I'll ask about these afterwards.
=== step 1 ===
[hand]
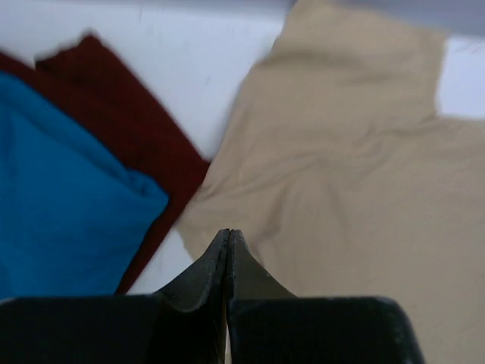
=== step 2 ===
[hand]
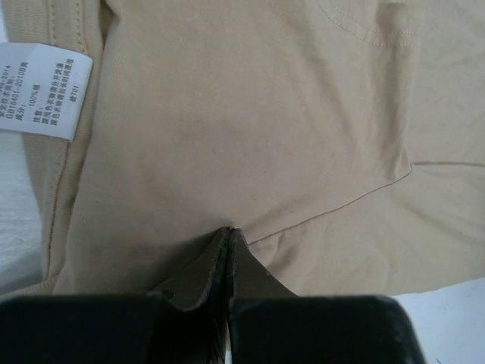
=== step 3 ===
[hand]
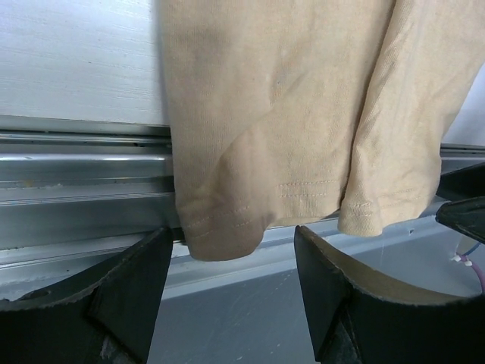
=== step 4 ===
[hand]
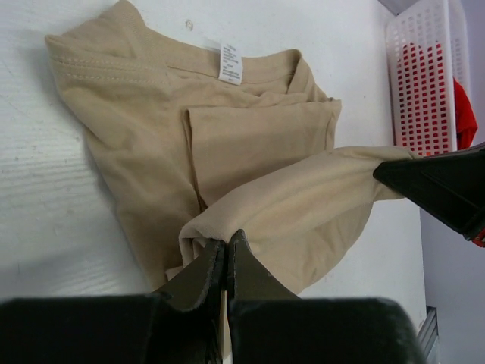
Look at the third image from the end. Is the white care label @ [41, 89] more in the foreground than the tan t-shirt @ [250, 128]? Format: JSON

{"estimate": true}

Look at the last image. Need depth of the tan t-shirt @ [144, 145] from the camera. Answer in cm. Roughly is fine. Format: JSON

{"estimate_cm": 19}

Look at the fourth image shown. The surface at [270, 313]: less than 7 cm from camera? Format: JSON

{"estimate": true}

